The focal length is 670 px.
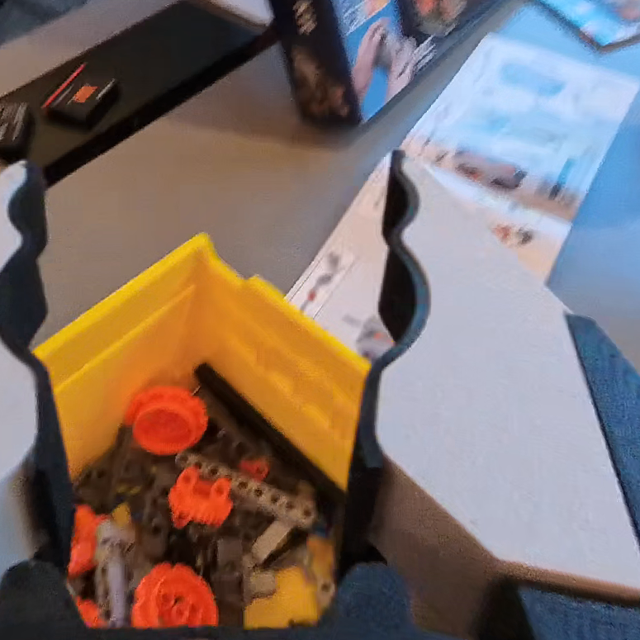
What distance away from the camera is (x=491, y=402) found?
0.275ft

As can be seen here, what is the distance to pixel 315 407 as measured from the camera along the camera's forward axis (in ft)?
1.026

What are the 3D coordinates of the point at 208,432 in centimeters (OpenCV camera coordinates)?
(-6.1, 5.4, 35.2)

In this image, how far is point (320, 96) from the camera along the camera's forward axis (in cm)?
46.8

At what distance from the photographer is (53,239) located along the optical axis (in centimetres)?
42.0

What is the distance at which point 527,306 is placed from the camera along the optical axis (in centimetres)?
9.8

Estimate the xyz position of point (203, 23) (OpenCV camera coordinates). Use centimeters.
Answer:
(-10.8, -27.5, 56.6)

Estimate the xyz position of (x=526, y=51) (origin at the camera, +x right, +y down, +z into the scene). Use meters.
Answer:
(0.171, -0.234, 0.570)

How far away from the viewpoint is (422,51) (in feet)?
1.645

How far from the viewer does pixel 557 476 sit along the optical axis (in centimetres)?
7.7

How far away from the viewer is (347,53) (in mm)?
436

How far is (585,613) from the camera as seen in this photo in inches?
2.65
